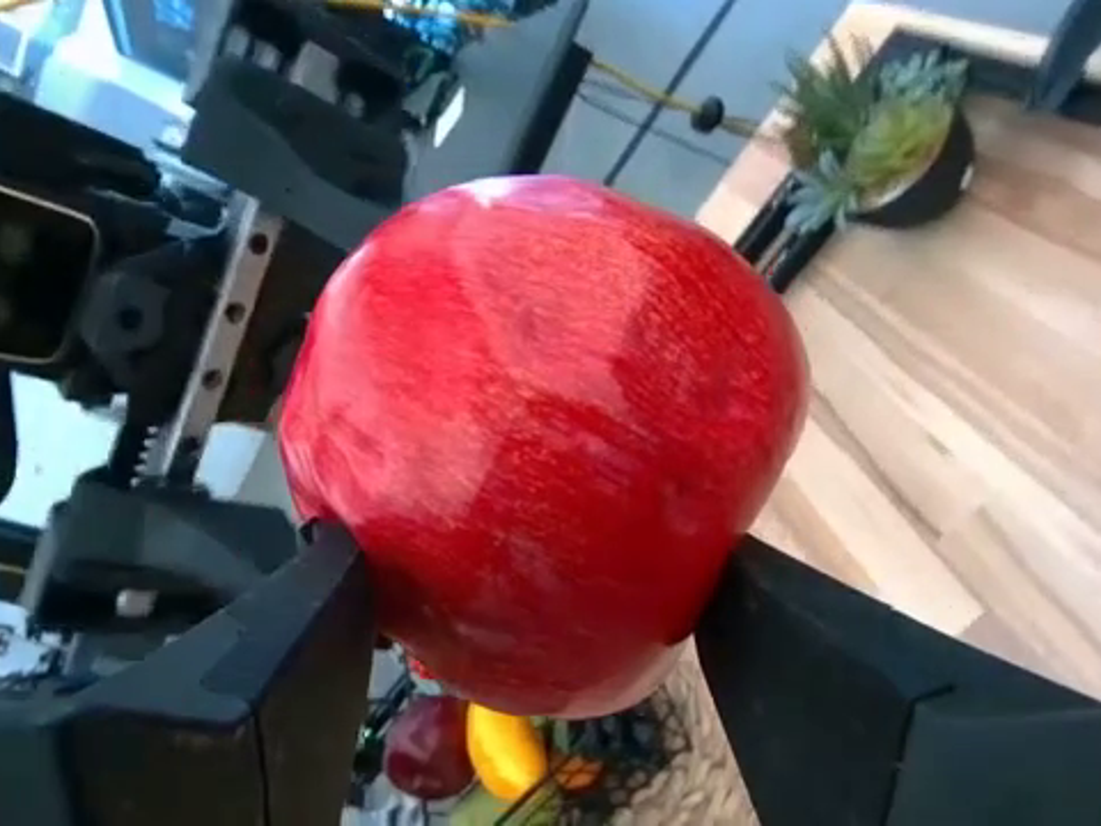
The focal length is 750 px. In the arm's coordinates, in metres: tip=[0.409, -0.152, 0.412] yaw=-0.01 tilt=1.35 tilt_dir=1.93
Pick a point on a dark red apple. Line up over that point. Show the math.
Dark red apple: at (544, 411)
Going straight down, the gripper lands at: (539, 545)
Error right in the image ≈ 0.024 m
Error up in the image ≈ -0.003 m
Image right, in the arm's axes = (cos(yaw), sin(yaw)) = (cos(-0.01), sin(-0.01)) = (1.000, -0.010)
Image up, in the arm's axes = (-sin(yaw), cos(yaw)) = (0.010, 1.000)
Move = error right × image right + error up × image up = 0.024 × (1.000, -0.010) + (-0.003) × (0.010, 1.000) = (0.024, -0.003) m
Target = tip + move = (0.409, -0.152) + (0.024, -0.003) = (0.433, -0.155) m
Length of the move = √(0.024² + (-0.003)²) = 0.024 m
Lined up to begin with (within 0.02 m)? 0.024 ≥ 0.02, so no
